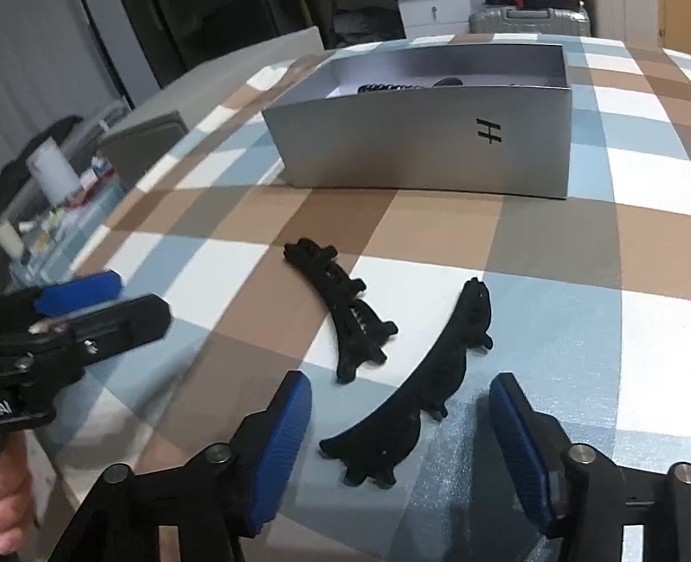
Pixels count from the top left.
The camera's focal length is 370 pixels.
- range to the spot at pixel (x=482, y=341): 13.2 cm
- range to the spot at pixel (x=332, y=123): 20.3 cm
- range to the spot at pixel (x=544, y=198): 17.8 cm
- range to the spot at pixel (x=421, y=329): 15.1 cm
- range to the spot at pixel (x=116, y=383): 19.1 cm
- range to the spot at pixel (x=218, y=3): 163.3 cm
